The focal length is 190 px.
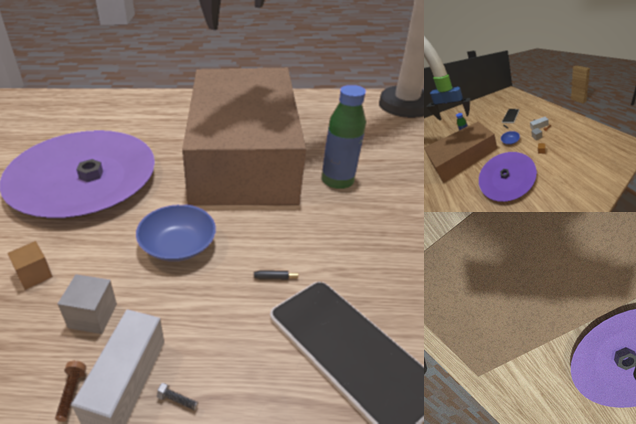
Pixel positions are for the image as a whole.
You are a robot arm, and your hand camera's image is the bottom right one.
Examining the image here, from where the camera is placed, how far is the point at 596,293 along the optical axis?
0.19m

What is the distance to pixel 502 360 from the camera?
0.23 meters

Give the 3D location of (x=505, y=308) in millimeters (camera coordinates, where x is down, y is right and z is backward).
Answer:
(-11, -26, -199)

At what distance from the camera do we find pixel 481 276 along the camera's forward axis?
18.4 centimetres

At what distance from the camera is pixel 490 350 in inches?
8.90

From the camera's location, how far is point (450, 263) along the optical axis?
0.18m

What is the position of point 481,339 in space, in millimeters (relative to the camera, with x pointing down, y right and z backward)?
(26, -56, -219)

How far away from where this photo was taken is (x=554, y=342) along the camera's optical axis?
0.32m

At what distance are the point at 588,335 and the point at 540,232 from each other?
0.597 feet

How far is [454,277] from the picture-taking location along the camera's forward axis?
18.6 centimetres

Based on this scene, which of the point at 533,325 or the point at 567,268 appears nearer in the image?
the point at 567,268

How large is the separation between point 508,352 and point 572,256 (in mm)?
130

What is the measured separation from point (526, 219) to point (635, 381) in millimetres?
352

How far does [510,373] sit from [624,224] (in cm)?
30.0

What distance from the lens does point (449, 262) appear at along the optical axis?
179mm
